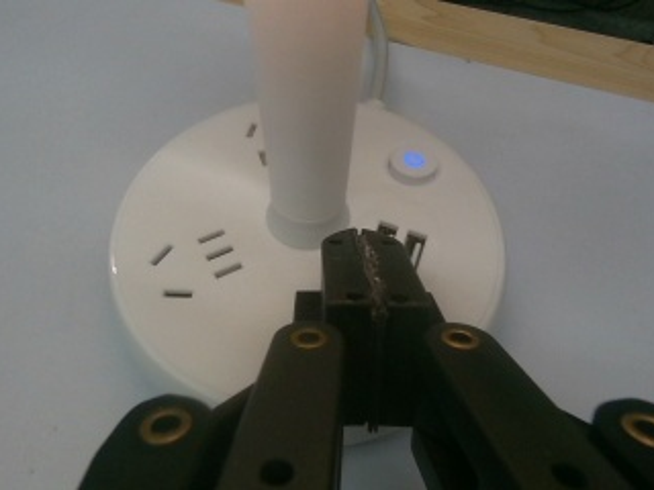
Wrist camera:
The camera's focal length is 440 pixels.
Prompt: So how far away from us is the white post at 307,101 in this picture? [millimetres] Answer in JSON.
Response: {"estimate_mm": 76}

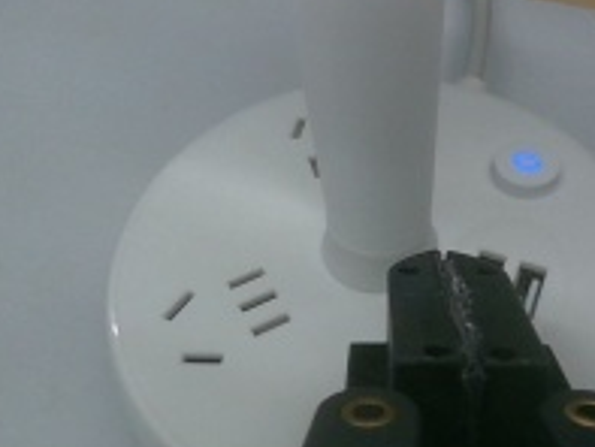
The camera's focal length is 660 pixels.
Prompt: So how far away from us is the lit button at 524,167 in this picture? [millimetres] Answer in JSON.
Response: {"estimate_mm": 147}

